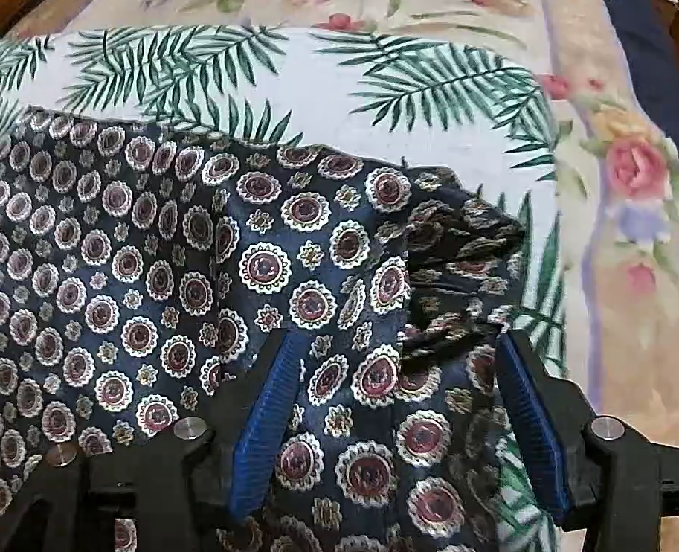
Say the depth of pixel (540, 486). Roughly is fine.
3 in

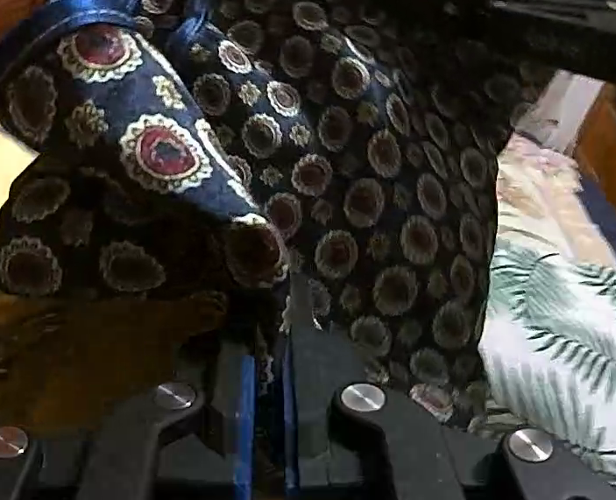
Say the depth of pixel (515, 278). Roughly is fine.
15 in

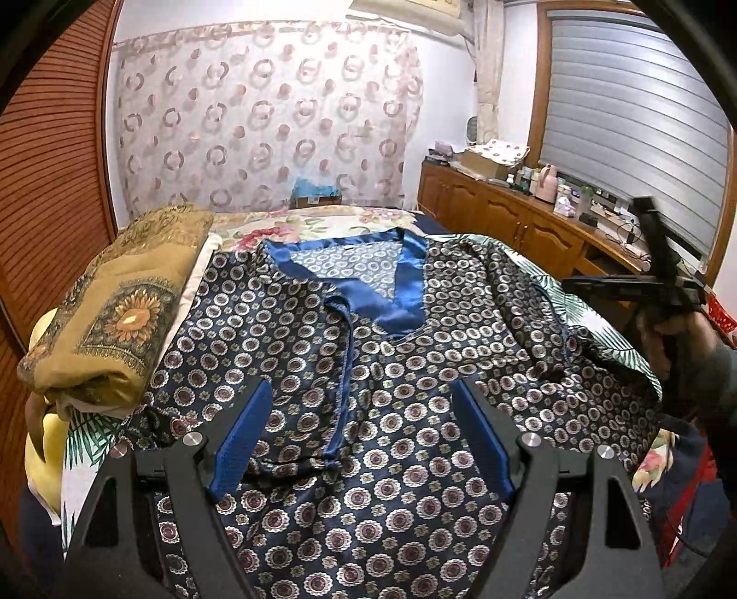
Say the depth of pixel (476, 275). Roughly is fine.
15 in

